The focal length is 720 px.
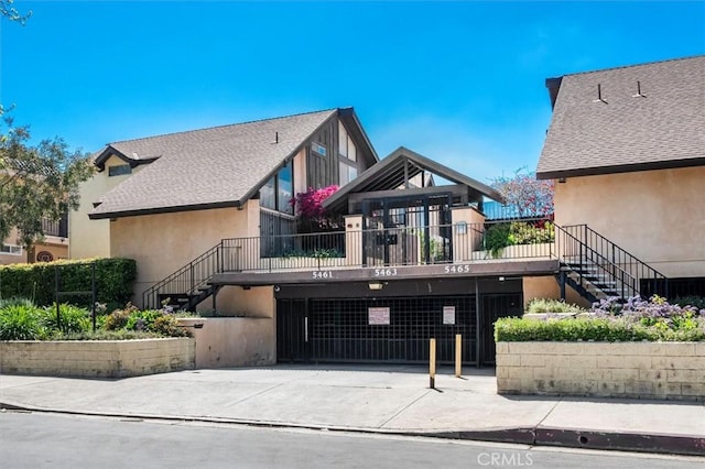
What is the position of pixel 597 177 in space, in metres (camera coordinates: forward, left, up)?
(18.36, -6.21, 1.44)

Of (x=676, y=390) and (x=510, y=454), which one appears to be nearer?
(x=510, y=454)

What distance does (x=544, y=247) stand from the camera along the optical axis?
1922 cm

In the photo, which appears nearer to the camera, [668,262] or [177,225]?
[668,262]

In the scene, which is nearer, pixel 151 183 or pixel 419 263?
pixel 419 263

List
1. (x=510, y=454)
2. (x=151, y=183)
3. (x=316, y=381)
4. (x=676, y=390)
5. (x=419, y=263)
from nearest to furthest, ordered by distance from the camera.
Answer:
(x=510, y=454) → (x=676, y=390) → (x=316, y=381) → (x=419, y=263) → (x=151, y=183)

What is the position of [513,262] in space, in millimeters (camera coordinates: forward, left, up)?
(17594, -3919, -682)

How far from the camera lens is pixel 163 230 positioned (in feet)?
77.9

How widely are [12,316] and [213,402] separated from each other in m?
7.67

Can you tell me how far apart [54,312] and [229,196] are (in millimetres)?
6008

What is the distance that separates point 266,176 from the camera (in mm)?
22609

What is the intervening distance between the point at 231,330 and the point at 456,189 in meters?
7.70

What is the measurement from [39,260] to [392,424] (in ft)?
95.7

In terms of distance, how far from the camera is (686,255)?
1734 centimetres

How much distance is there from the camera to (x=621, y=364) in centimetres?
1184

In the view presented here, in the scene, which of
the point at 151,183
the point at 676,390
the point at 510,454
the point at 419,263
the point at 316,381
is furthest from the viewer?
the point at 151,183

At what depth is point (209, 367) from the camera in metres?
18.2

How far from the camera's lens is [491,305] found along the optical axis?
65.4 feet

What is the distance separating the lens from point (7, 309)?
61.8 ft

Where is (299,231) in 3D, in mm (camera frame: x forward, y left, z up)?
(25078, 1850, 95)

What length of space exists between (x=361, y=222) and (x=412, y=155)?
2579 mm

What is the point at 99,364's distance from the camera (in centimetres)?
1589

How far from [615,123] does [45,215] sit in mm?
17022
